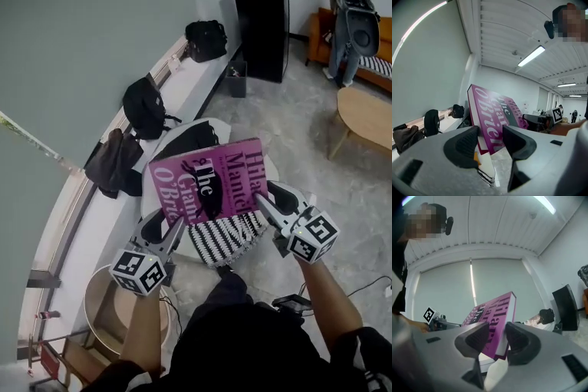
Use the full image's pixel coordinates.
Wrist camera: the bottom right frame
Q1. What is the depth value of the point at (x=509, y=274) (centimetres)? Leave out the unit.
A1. 150.2

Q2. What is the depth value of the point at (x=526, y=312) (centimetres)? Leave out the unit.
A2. 119.8

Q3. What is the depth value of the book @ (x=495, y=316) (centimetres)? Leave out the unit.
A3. 12.6

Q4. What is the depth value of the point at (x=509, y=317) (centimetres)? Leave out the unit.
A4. 11.3

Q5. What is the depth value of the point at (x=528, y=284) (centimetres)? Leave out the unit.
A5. 149.5

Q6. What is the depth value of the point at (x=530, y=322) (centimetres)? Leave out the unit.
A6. 116.2

